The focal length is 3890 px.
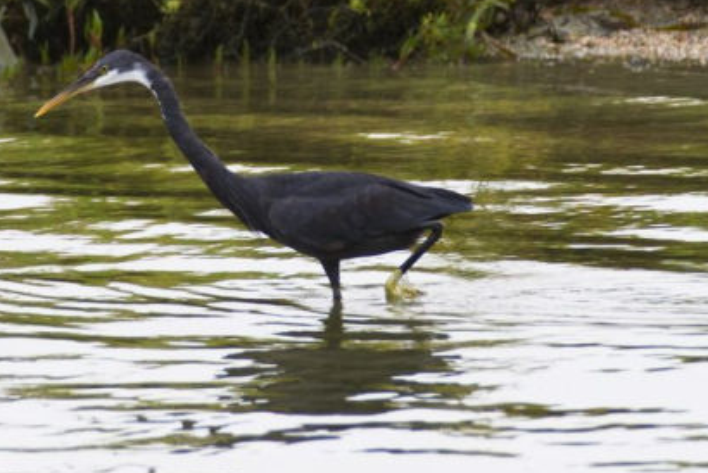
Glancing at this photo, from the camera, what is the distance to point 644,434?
11.4 meters

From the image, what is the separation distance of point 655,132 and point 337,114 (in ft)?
9.99

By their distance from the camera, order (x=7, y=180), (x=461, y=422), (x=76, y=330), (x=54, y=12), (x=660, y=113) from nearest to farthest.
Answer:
(x=461, y=422), (x=76, y=330), (x=7, y=180), (x=660, y=113), (x=54, y=12)

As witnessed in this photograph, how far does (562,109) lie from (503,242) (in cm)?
900

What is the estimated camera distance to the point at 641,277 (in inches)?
637

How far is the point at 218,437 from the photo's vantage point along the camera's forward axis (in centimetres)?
1154

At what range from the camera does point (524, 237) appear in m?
18.1

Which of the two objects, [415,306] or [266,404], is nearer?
[266,404]

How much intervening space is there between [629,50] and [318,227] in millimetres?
17892

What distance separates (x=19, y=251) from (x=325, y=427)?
20.3ft

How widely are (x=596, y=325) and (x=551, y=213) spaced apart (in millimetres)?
4995

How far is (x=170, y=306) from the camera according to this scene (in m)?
15.4

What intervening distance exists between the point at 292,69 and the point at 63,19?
107 inches

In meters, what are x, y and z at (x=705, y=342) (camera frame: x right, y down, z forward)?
(1.24, 0.37, 13.72)

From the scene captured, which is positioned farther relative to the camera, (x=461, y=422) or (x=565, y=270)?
(x=565, y=270)

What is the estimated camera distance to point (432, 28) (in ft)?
106

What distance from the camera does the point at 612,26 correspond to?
34.0m

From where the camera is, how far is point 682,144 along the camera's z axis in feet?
77.6

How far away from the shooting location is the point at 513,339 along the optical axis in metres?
14.1

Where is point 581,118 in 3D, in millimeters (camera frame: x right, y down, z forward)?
(1515, -789, 25998)

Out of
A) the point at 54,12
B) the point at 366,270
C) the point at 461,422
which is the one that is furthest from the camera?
the point at 54,12

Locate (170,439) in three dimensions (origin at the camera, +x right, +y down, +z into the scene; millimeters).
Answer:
(-542, 598, 11476)

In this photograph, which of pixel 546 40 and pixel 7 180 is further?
pixel 546 40
